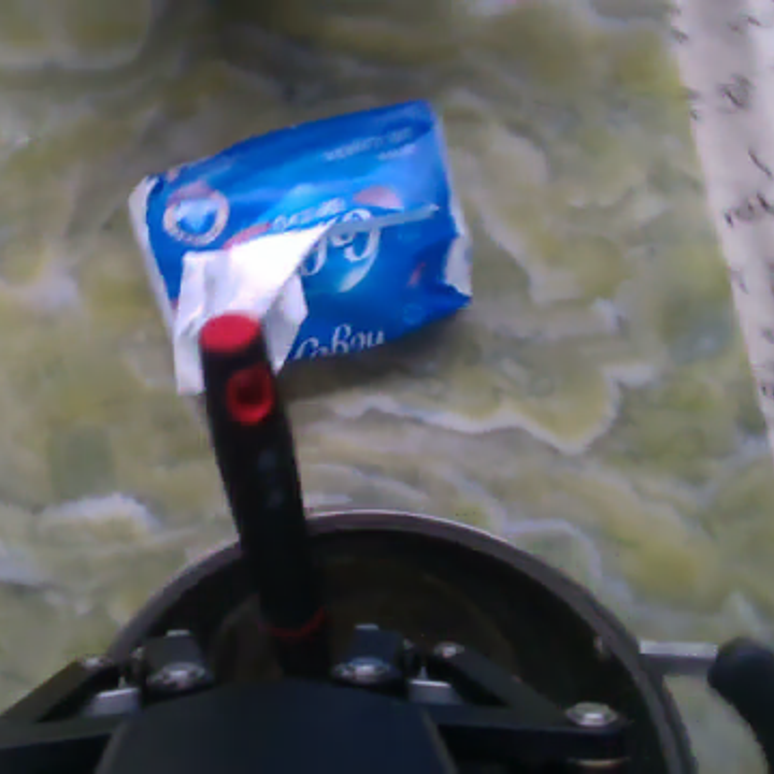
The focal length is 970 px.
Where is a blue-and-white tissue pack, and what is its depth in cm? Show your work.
Position in the image: (299, 233)
Opposite edges: (153, 283), (457, 205)
Span in pixels = √((457 − 153)² + (283 − 205)²) = 314 px
Real span ≈ 14.2 cm
Depth = focal length × real span / span in pixels = 970 × 14.2 / 314 = 43.9 cm
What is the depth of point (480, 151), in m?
0.478
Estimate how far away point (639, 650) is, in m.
0.357
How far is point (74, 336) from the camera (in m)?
0.484
